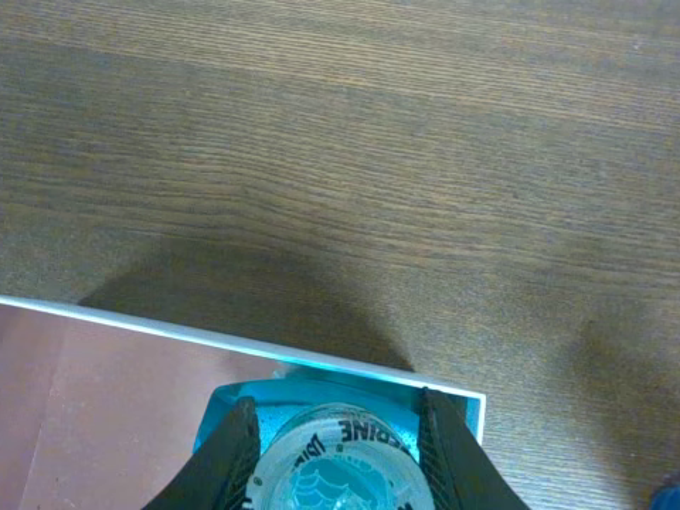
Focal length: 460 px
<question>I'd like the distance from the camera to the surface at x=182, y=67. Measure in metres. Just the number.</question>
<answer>0.271</answer>
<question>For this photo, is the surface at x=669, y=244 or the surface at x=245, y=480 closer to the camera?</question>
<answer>surface at x=245, y=480</answer>
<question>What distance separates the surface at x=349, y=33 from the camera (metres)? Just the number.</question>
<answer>0.286</answer>
